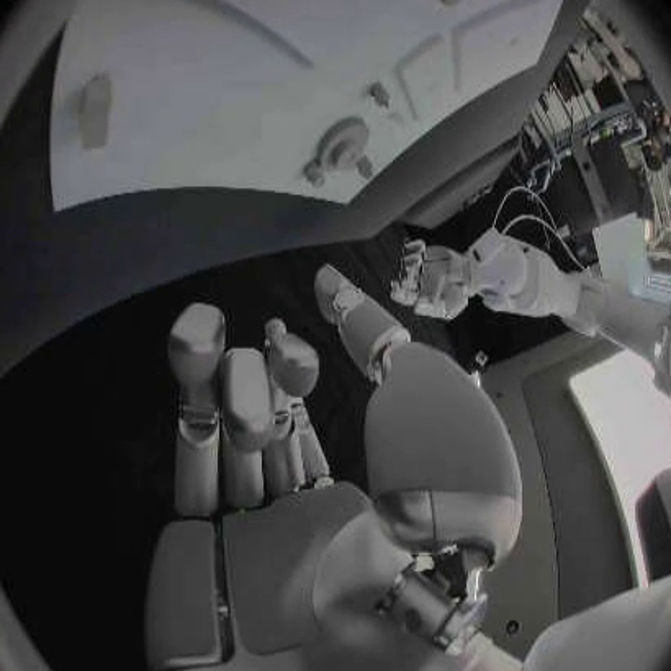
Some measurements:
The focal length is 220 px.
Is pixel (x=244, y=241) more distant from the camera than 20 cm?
yes
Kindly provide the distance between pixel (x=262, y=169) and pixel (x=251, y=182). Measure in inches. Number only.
0.6
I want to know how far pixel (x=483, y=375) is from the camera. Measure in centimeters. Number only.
225.6
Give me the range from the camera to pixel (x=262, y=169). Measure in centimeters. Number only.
18.2
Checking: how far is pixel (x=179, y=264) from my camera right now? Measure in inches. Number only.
8.5
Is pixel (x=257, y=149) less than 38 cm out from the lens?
yes
